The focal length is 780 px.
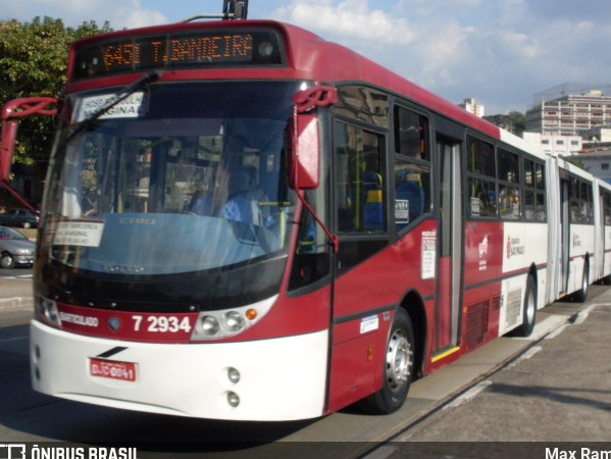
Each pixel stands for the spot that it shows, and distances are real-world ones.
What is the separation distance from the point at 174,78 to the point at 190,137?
1.73 feet

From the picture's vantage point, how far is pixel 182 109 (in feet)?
18.5

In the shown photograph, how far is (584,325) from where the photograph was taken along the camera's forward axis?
42.1 ft

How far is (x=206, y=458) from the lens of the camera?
227 inches

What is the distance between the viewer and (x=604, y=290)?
21805 millimetres

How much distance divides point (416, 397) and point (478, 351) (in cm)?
343

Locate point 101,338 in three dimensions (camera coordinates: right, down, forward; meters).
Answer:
(-1.42, 0.76, 5.44)

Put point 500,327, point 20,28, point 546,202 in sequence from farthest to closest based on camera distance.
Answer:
point 20,28 → point 546,202 → point 500,327

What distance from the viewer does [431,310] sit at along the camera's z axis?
25.9 feet

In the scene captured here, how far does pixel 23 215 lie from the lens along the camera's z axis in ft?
162

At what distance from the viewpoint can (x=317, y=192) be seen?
5613 millimetres

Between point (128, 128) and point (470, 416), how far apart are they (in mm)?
3759

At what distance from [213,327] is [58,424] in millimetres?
2396

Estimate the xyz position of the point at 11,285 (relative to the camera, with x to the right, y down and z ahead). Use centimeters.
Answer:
(-765, 145, 2036)

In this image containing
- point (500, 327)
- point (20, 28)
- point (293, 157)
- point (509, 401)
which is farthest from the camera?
point (20, 28)

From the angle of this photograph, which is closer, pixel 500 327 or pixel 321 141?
pixel 321 141

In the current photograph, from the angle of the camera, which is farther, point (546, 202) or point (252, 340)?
point (546, 202)

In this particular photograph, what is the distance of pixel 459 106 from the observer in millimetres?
9374

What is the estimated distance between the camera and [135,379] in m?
5.29

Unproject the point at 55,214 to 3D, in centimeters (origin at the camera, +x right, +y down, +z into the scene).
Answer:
(-192, -11, 600)

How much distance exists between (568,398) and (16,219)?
1822 inches

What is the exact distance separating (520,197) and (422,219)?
184 inches

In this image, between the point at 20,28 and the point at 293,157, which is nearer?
the point at 293,157
